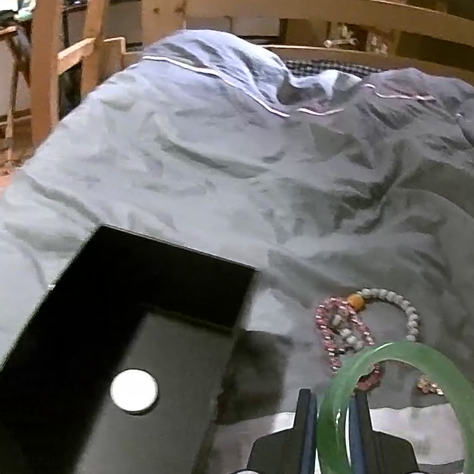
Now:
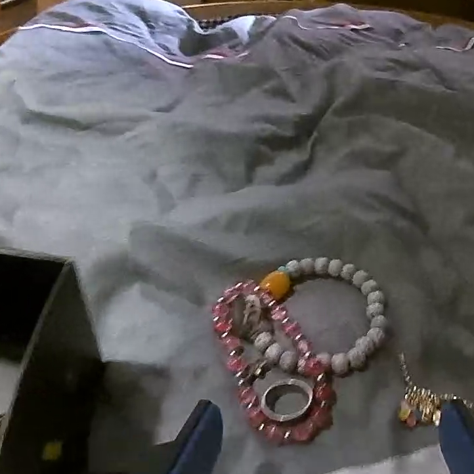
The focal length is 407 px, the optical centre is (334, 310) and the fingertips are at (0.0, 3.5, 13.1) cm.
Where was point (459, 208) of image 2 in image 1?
[473, 268]
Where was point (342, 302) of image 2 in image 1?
[393, 317]
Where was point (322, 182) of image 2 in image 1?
[386, 238]
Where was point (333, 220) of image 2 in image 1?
[391, 267]
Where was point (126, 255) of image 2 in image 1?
[265, 270]
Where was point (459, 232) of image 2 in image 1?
[470, 283]
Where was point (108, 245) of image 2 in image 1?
[254, 262]
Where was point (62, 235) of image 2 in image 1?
[218, 247]
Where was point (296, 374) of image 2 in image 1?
[363, 354]
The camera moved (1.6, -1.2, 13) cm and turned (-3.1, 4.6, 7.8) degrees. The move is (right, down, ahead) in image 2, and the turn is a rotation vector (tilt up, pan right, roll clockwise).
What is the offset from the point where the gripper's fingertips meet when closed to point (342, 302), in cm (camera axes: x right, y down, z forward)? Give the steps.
Same point in image 1: (393, 317)
Lens distortion: too large to triangulate
Estimated depth ≈ 19.5 cm
Right of the camera = (x - centre x) · depth / focal length = (342 - 334) · 19.5 / 407 = 0.4 cm
Down from the camera = (y - centre y) · depth / focal length = (302 - 310) · 19.5 / 407 = -0.4 cm
From the fingertips = (right, down, depth) - fingertips = (0.4, -0.4, 19.5) - (0.0, 3.5, 13.1) = (0.4, -3.9, 6.4) cm
Is that point where the fingertips would close? no
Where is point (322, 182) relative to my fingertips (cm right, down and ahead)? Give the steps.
Same point in image 1: (386, 238)
Lens distortion: too large to triangulate
Estimated depth ≈ 22.3 cm
Right of the camera ≈ -0.7 cm
Down from the camera ≈ -7.3 cm
From the fingertips = (right, down, depth) - fingertips = (-0.7, -7.3, 22.3) - (0.0, 3.5, 13.1) = (-0.7, -10.8, 9.2) cm
Is that point where the fingertips would close? no
